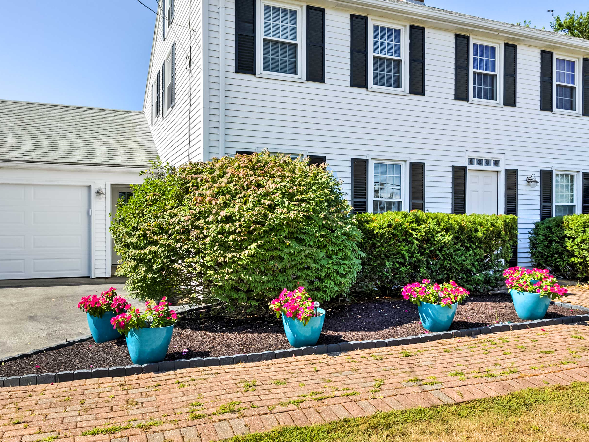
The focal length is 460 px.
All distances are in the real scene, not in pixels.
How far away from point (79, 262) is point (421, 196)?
27.5 feet

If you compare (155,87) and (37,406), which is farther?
(155,87)

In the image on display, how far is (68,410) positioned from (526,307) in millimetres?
5774

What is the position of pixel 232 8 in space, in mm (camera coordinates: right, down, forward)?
(-1181, -4107, 8798)

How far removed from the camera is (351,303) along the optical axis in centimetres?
743

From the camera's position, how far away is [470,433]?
3.19m

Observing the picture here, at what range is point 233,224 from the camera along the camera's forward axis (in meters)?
6.06

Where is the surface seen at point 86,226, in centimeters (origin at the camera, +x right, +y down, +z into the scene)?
(-507, 13, 1162)

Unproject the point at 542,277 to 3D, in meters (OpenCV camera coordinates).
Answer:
(3.64, 0.82, 6.57)

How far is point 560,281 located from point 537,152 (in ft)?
11.1

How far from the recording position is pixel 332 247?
641 cm

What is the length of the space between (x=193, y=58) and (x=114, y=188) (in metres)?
4.47

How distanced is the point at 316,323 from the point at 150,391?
6.43ft

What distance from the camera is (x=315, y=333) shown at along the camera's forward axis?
539 centimetres

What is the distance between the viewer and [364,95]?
984 cm

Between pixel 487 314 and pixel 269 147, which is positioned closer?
pixel 487 314

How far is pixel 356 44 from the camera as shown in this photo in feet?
31.9

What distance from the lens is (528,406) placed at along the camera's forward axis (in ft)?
11.9

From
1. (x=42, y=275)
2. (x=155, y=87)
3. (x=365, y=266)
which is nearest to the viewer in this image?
(x=365, y=266)

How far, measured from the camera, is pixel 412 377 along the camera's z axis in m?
4.36

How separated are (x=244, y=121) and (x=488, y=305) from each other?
219 inches

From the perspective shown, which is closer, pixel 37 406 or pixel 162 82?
pixel 37 406

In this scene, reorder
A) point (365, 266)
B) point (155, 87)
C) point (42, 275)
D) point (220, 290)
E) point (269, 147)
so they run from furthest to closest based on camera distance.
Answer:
point (155, 87)
point (42, 275)
point (269, 147)
point (365, 266)
point (220, 290)
